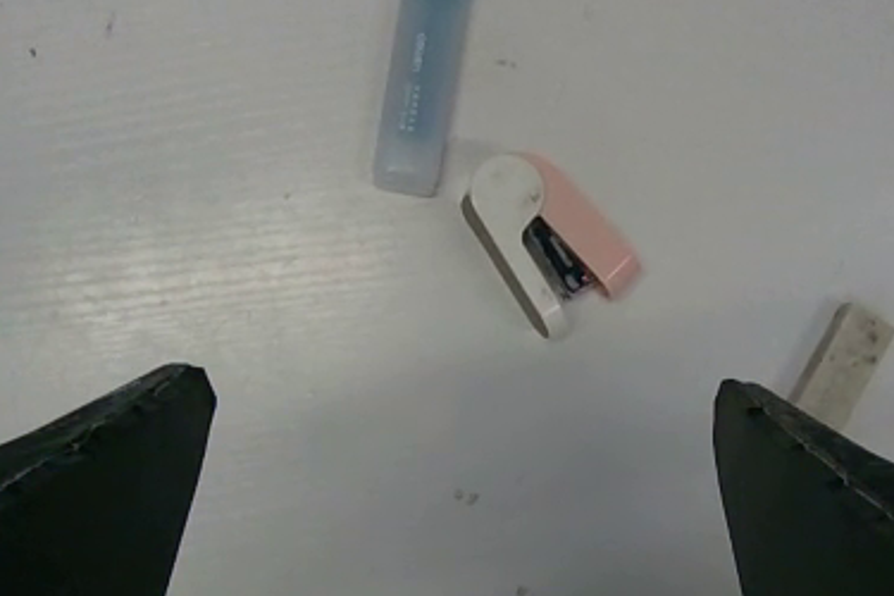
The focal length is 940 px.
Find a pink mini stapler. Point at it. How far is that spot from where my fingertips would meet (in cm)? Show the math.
Where the fingertips would meet: at (455, 394), depth ~ 14.9 cm
Pink mini stapler: at (554, 246), depth ~ 32.7 cm
Ahead = object depth - fingertip depth = 32.7 - 14.9 = 17.8 cm
Right of the fingertips ~ 2.7 cm
Down from the fingertips ~ -3.2 cm
Distance = sqrt(ahead**2 + right**2 + down**2) = sqrt(17.8**2 + 2.7**2 + (-3.2)**2) = 18.3 cm
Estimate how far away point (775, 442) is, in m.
0.12
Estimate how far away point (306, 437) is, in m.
0.33
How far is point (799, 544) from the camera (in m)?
0.11
